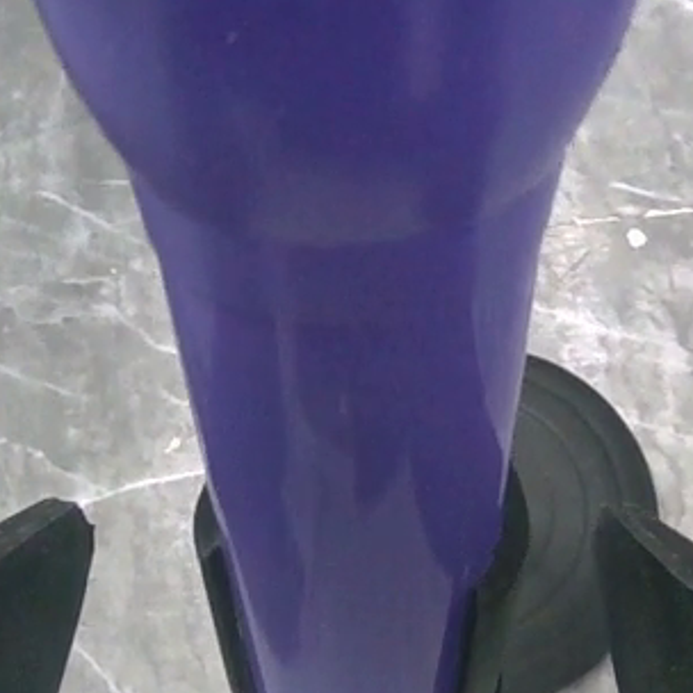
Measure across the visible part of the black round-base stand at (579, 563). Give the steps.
True span ≈ 9.4 cm
Edges: (573, 681), (589, 385)
Span in pixels = √((589 - 573)² + (681 - 385)²) = 296 px
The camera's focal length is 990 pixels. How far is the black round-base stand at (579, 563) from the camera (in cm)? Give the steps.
Distance = focal length × true span / span in pixels = 990 × 9.4 / 296 = 31.4 cm
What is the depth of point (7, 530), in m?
0.130
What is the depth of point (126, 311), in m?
0.366
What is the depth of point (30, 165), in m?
0.394
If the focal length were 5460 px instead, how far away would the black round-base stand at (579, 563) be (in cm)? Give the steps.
Distance = focal length × true span / span in pixels = 5460 × 9.4 / 296 = 173.4 cm
